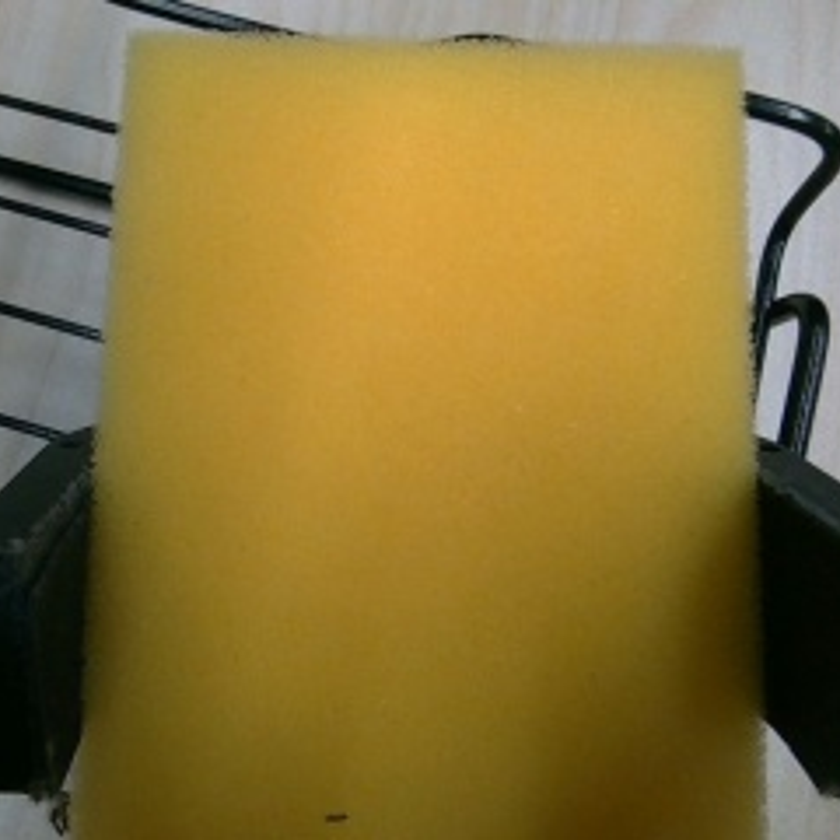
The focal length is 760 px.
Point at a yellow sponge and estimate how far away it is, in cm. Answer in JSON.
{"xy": [425, 600], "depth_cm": 7.3}
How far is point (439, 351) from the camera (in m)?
0.074
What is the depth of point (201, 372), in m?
0.074
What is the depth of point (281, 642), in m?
0.072
